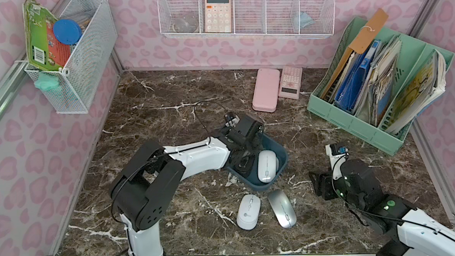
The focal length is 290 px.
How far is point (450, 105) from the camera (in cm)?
96.9
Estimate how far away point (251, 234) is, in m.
0.81
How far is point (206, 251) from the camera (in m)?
0.79
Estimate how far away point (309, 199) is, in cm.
87.4
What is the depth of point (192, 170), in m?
0.56
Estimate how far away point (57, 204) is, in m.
0.87
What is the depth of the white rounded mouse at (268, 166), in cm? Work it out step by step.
Real size ≈ 11.3 cm
Edges: (268, 149), (268, 184)
Size in the image = 184 - 149 = 35 px
Depth = focal length * real size / size in the image = 290 * 11.3 / 35 = 93.6 cm
